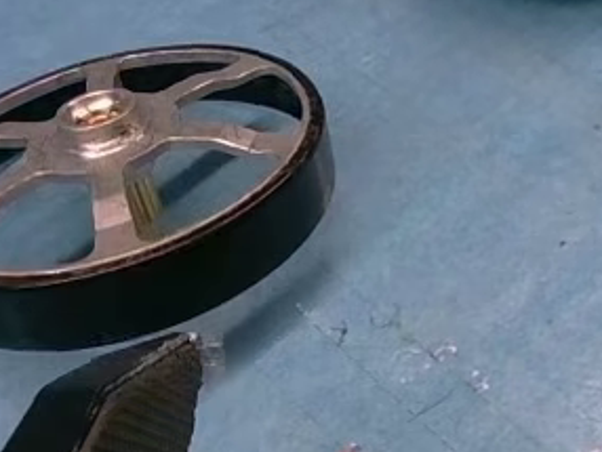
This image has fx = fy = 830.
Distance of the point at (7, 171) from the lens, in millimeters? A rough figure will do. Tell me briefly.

About 156 mm from the camera.

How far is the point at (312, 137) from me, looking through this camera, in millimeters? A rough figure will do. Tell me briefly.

About 149 mm.

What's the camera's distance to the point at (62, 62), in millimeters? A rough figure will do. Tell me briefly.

I'd estimate 216 mm.

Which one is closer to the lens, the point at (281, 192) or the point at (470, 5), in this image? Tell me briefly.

the point at (281, 192)

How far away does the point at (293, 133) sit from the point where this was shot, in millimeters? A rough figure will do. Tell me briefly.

Approximately 151 mm.

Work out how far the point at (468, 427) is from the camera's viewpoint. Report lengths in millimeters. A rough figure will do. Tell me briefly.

It's about 144 mm away.

